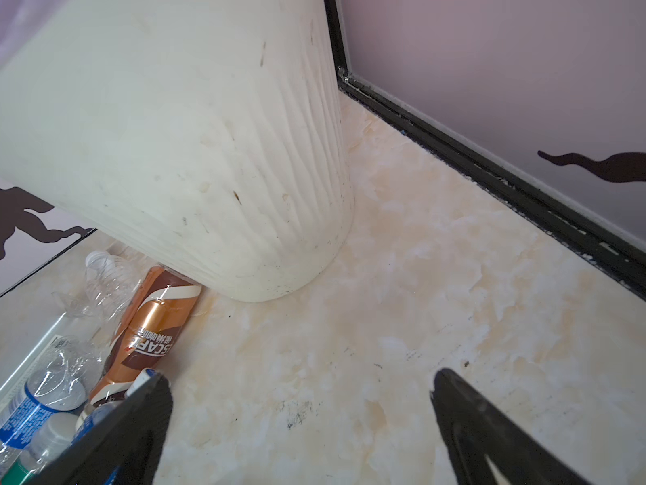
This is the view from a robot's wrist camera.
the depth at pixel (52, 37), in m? About 0.079 m.
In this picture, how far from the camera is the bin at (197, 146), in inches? About 4.9 in.
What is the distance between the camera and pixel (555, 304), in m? About 0.228 m.
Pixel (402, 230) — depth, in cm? About 29.0 cm.
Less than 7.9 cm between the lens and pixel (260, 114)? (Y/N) N.
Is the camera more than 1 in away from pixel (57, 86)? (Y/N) Y.
